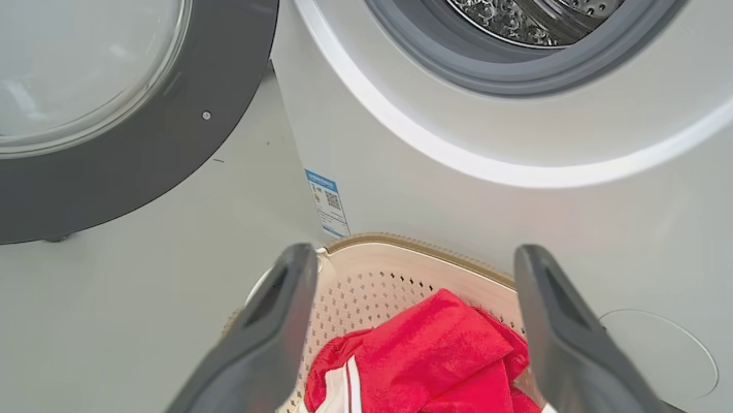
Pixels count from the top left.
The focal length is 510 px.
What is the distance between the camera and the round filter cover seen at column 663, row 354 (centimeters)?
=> 42.7 cm
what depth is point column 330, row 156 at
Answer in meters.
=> 0.638 m
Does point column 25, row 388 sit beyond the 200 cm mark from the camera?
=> nope
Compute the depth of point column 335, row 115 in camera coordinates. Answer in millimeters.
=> 589 mm
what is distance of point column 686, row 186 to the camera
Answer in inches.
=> 13.6 in
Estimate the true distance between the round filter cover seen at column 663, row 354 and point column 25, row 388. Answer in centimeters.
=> 75.3 cm
